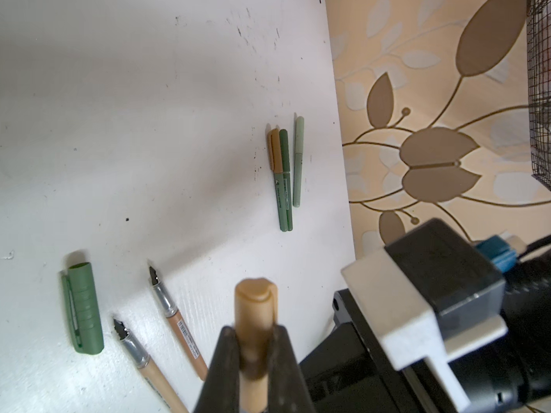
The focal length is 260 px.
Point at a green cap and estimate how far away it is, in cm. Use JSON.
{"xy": [81, 304], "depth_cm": 17.0}
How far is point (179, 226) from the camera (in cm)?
24.3
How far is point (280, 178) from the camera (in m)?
0.37
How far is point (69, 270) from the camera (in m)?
0.17
